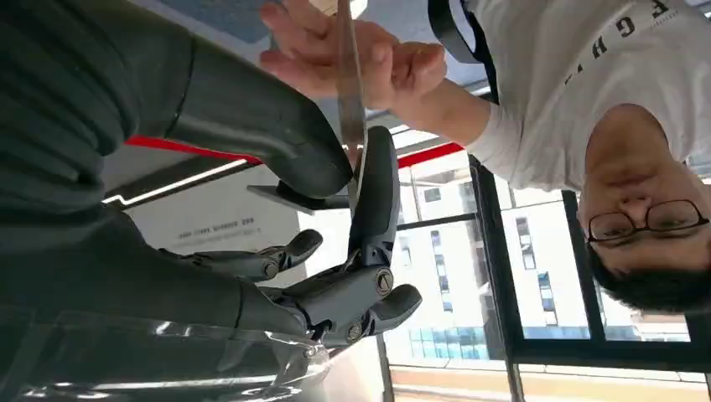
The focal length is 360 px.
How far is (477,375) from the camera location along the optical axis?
3487 millimetres

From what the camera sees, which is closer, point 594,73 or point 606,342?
point 594,73

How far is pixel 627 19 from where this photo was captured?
631 millimetres

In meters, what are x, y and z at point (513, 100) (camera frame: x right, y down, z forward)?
(0.332, -0.220, 0.762)

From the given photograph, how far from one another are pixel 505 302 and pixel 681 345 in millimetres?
1195

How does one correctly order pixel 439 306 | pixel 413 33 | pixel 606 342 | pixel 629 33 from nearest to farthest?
pixel 629 33
pixel 413 33
pixel 606 342
pixel 439 306

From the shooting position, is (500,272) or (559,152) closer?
(559,152)

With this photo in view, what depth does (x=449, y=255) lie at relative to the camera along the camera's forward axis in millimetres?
3644

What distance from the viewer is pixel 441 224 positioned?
12.143ft

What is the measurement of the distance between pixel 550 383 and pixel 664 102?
3.296m

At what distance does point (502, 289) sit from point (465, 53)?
2.734 m

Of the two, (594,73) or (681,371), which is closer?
(594,73)

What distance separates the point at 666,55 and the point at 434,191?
3.177 metres

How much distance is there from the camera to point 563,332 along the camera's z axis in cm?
300.7

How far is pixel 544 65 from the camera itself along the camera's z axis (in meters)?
0.698

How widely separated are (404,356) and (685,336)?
2387mm

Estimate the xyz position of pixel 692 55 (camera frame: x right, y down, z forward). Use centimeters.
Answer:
(55.8, -24.6, 59.6)

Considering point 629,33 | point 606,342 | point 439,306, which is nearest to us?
point 629,33

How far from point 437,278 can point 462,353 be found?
2.516 ft

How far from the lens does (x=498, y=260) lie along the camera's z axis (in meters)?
3.237

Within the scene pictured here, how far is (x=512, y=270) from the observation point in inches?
128.95

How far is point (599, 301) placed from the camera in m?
2.873

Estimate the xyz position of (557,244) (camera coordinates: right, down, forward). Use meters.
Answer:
(1.717, 0.350, 3.070)
